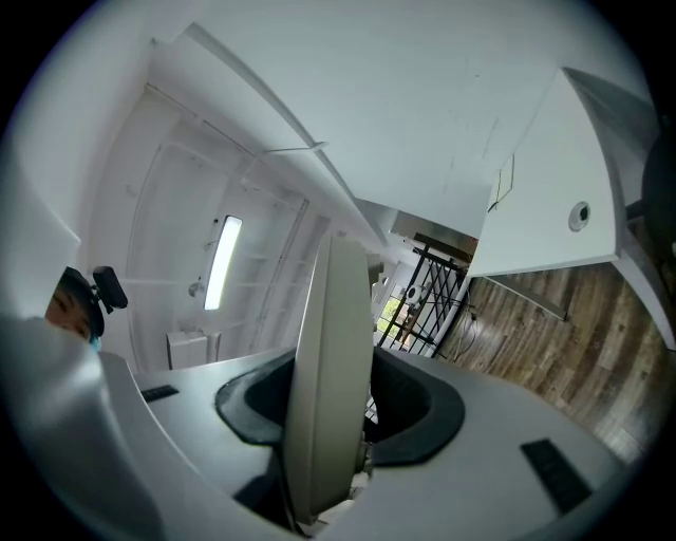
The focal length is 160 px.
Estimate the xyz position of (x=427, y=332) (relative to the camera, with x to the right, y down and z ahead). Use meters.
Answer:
(1.855, 1.314, 2.994)

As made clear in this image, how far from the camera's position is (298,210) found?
3.096 meters

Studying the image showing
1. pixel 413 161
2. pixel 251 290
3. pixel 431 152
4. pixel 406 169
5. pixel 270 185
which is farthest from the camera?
pixel 251 290

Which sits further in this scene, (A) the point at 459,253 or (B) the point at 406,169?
(A) the point at 459,253

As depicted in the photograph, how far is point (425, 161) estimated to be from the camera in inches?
34.90

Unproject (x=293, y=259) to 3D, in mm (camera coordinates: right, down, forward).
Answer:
(-1110, -258, 3725)

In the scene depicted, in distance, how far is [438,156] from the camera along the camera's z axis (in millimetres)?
781

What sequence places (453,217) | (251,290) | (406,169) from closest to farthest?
(406,169) → (453,217) → (251,290)

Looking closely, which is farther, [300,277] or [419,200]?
[300,277]

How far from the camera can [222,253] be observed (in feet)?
5.465

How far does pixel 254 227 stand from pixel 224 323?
6.337 ft

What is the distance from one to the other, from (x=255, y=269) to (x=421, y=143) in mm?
3167

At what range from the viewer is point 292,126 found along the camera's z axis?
3.155ft

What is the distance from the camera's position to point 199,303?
6.664ft

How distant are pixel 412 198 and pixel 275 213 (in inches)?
94.76

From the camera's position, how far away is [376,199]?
1956mm

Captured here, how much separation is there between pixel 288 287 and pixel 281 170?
2.750 meters

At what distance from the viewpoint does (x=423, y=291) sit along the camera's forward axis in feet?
7.695

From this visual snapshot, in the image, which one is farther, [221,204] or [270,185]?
[270,185]

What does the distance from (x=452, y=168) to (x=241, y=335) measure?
432.1cm

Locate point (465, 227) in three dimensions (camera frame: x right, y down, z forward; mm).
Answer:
(1375, -464, 1446)

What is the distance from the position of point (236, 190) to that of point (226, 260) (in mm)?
1086

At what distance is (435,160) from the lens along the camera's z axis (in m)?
0.821
